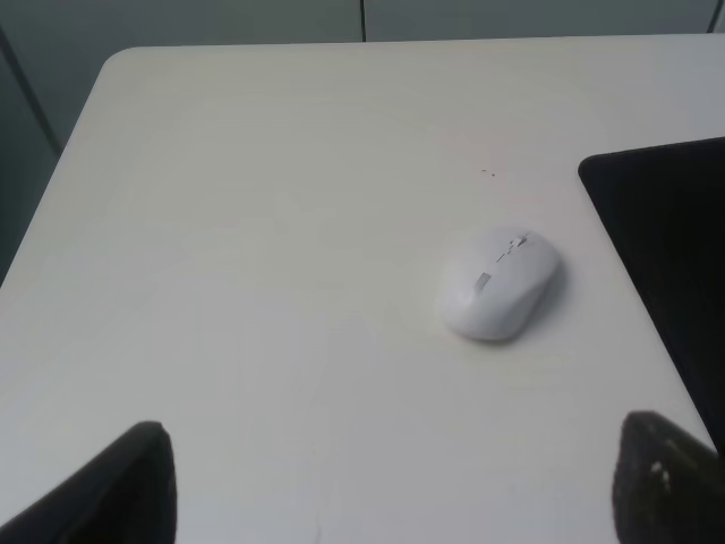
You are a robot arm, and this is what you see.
1. How wide should I open the fingers to get around the mouse? Tell me briefly.
My estimate is 6.3cm.
2. What's the camera depth reading for the mouse? Tell me briefly.
46.0cm.
